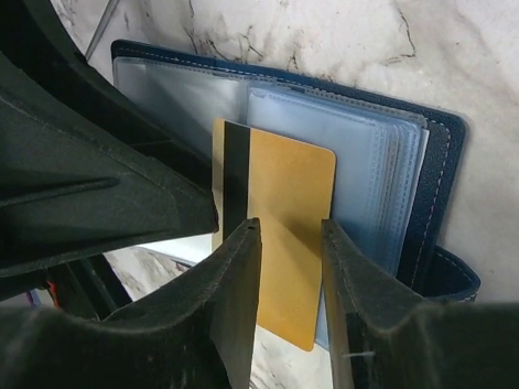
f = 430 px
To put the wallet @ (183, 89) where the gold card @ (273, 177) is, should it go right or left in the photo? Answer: Right.
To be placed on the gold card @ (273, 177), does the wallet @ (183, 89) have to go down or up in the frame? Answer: Down.
